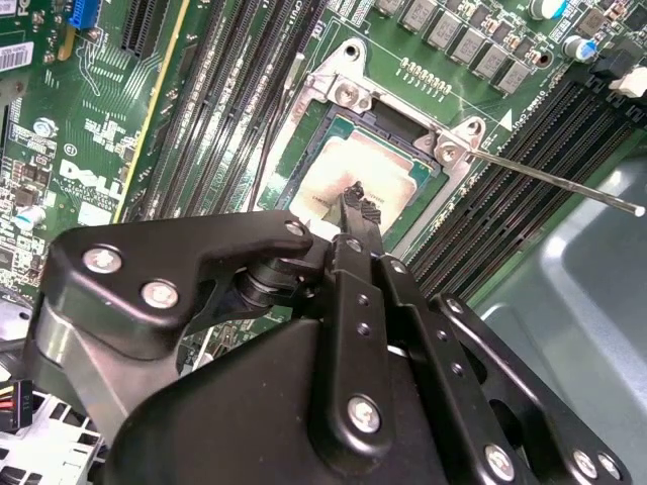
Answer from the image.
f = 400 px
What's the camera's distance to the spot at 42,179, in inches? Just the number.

6.6

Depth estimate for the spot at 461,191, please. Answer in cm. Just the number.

17.1

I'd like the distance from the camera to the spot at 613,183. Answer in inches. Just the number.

6.6

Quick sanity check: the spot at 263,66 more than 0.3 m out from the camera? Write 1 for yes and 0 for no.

0

